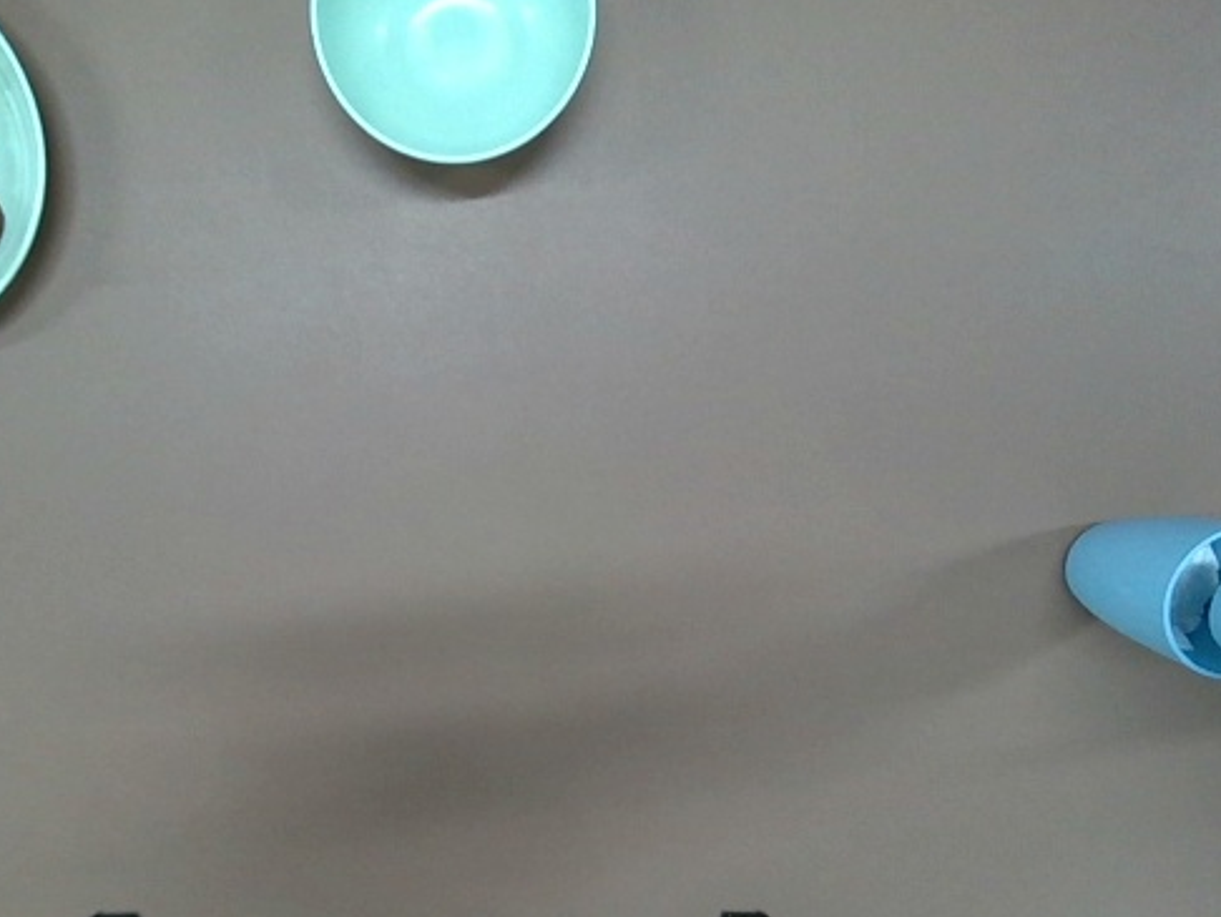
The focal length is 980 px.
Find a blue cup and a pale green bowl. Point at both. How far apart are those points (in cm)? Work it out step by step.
Blue cup: at (1149, 574), depth ≈ 50.6 cm
Pale green bowl: at (455, 54), depth ≈ 50.4 cm
Offset across the image ≈ 45.3 cm
Depth offset = 50.6 − 50.4 = 0.2 cm
Straight-line distance = √(offset across the image² + depth offset²) = √(45.3² + 0.2²) = 45.3 cm
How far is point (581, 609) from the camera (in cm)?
57.2
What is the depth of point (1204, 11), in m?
0.521
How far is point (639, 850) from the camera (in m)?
0.604
